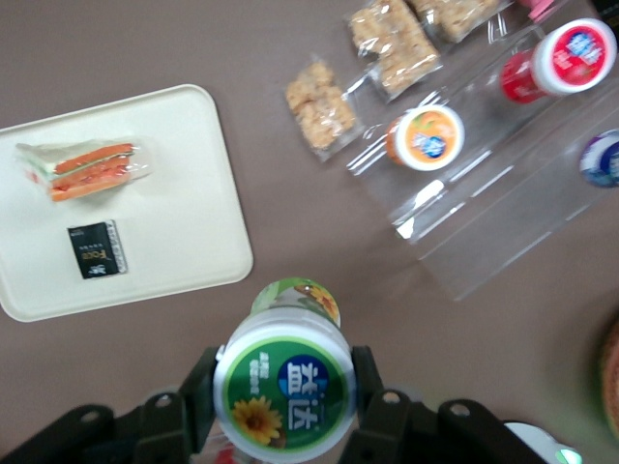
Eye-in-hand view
| the green gum depth from viewpoint | 13.4 cm |
| range to point <245, 186> | 49.8 cm |
